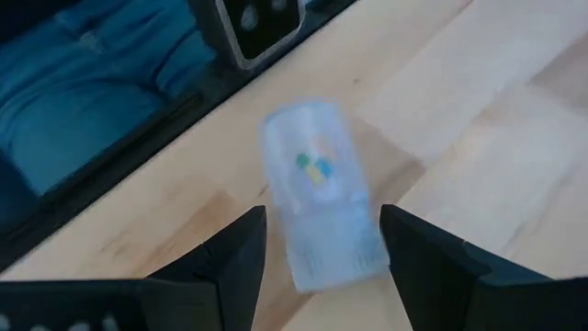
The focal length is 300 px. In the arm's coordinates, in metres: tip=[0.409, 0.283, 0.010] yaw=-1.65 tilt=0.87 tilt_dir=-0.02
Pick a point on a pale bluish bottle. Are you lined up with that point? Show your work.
Pale bluish bottle: pixel (316, 198)
Where the gripper would land if lowered straight down: (328, 216)
Gap right in the picture ~ -0.004 m
Gap up in the picture ~ 0.003 m
Picture right, in the arm's axes = (cos(yaw), sin(yaw)) = (cos(-1.65), sin(-1.65)) = (-0.079, -0.997)
Picture up, in the arm's axes = (-sin(yaw), cos(yaw)) = (0.997, -0.079)
Move = gap right * picture right + gap up * picture up = -0.004 * (-0.079, -0.997) + 0.003 * (0.997, -0.079) = (0.003, 0.004) m
Target = tip + move = (0.409, 0.283) + (0.003, 0.004) = (0.412, 0.287) m
Length of the move = sqrt(0.003**2 + 0.004**2) = 0.005 m
Lined up (within 0.02 m)? 0.005 < 0.02, so yes
